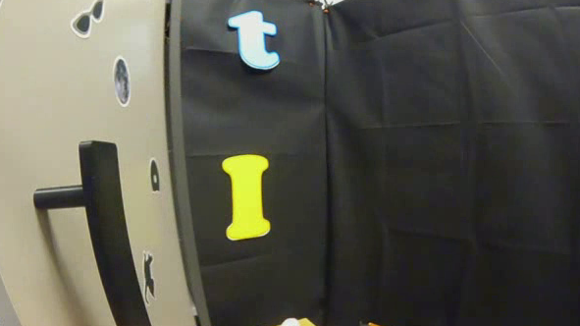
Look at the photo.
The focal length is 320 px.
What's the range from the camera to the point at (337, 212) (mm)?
973 mm
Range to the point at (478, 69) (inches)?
26 in
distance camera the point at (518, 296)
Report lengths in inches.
23 in
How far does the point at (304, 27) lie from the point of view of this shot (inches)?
39 in
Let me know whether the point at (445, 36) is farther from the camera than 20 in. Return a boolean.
True
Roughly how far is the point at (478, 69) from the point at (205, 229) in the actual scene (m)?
0.85 m
